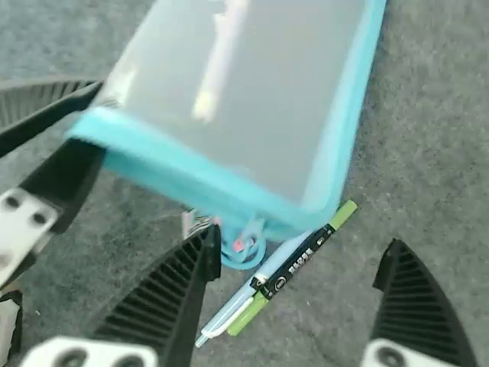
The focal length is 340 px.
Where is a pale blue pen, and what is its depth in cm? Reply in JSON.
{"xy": [240, 301], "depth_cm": 26.8}
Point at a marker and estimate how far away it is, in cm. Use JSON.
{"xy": [276, 283], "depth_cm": 26.7}
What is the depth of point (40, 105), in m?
0.139
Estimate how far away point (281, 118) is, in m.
0.179
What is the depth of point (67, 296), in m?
0.263
